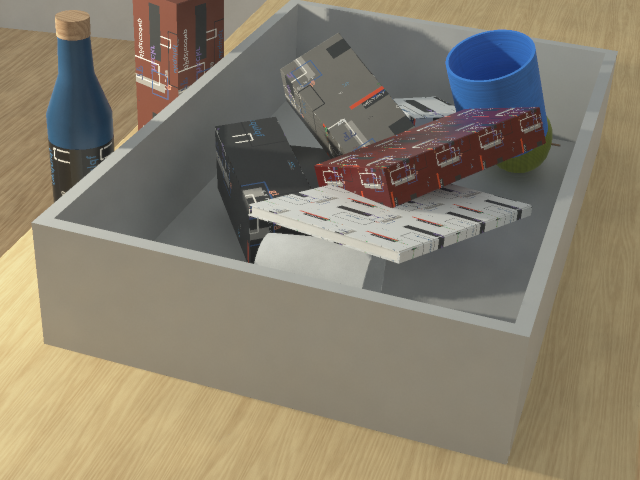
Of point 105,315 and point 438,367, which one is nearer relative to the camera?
point 438,367

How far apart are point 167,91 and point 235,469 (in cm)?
53.6

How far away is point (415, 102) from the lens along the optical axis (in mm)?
1288

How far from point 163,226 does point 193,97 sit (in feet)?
0.436

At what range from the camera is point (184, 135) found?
110.2cm

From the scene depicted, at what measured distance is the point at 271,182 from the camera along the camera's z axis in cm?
102.1

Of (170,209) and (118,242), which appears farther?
(170,209)

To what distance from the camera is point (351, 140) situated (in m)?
1.089

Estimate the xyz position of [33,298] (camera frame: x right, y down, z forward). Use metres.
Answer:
(-0.259, 0.053, 0.995)

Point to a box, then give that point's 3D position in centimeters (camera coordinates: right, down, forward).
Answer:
[255, 176], at (-6.0, -5.9, 102.7)

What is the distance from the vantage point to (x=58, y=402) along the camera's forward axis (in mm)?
874

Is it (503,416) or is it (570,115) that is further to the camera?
(570,115)

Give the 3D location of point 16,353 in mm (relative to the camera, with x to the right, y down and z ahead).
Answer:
(-256, 96, 925)

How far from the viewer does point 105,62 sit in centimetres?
377.4

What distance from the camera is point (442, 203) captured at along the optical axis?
961 millimetres

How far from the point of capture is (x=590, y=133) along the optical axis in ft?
3.509

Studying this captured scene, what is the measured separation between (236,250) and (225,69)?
8.45 inches

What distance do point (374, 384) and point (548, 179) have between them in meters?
0.484
